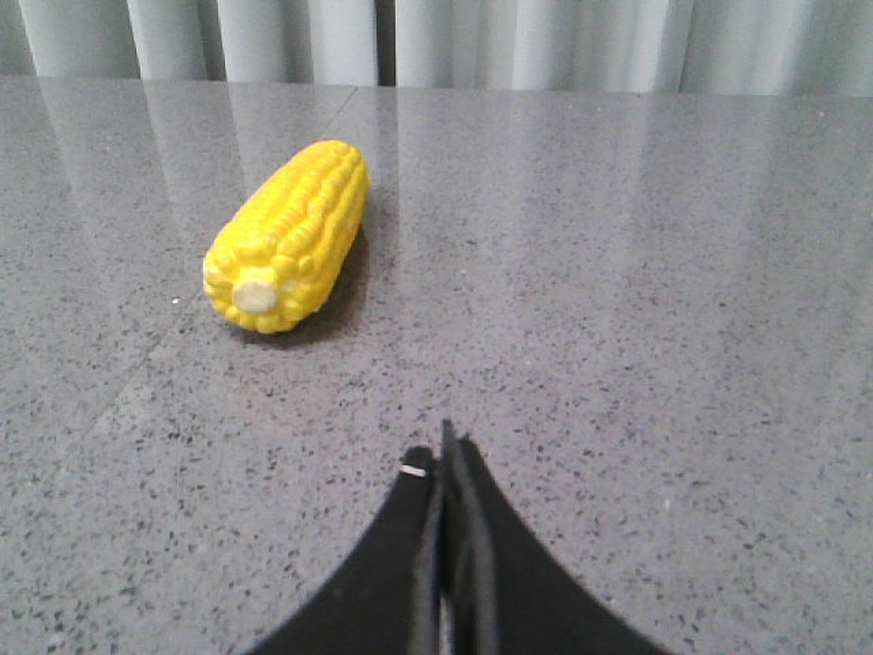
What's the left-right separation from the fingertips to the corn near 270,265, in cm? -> Left 6.5cm
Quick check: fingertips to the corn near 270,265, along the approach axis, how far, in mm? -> 144mm
